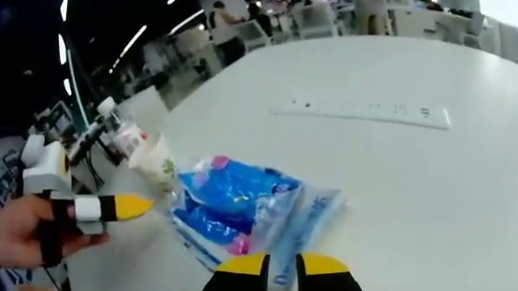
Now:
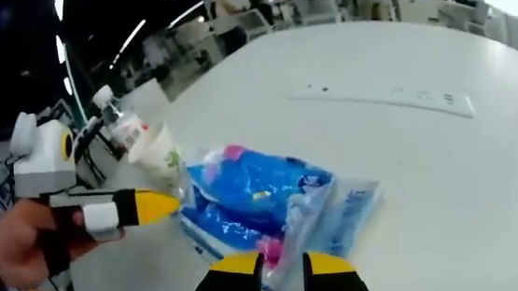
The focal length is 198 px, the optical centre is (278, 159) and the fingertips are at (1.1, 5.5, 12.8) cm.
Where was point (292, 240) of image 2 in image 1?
[260, 237]
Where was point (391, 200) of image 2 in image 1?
[353, 206]
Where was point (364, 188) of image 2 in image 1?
[328, 195]
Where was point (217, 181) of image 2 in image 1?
[205, 186]
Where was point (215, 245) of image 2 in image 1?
[201, 241]
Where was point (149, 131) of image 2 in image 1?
[148, 140]
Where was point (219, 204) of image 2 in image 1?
[206, 206]
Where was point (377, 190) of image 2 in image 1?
[338, 198]
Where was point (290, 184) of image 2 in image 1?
[265, 190]
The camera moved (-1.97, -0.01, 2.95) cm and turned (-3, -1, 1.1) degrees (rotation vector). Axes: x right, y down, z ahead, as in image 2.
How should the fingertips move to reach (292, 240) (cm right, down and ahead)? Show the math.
Match in image 1: (260, 237)
Lens distortion: small
Without the rotation = (260, 237) rotated by (3, 1, -1.1) degrees = (265, 225)
Shift in x = 265 − 292 = -27 px
Pixels from centre = 265 − 278 = -13 px
Depth = (focal length × move right − pixels from centre × move ahead) ÷ shift = (198 × (-1.97) − (-13) × 2.95) ÷ (-27) = (-390.06 − (-38.35)) ÷ (-27) = -351.71 ÷ (-27) = 13.0 cm
Right of the camera ≈ 1.0 cm
Down from the camera ≈ 5.7 cm
From the fingertips = (right, down, depth) − fingertips = (1.0, 5.7, 13.0) − (1.1, 5.5, 12.8) = (-0.1, 0.2, 0.2) cm
Would closing now pinch that exact spot? yes
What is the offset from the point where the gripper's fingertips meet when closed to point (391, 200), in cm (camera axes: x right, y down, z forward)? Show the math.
Match in image 1: (353, 206)
Lens distortion: too large to triangulate
Depth ≈ 15.0 cm
Right of the camera ≈ 9.9 cm
Down from the camera ≈ 3.6 cm
From the fingertips = (right, down, depth) − fingertips = (9.9, 3.6, 15.0) − (1.1, 5.5, 12.8) = (8.8, -1.9, 2.2) cm
Would closing now pinch that exact spot? no
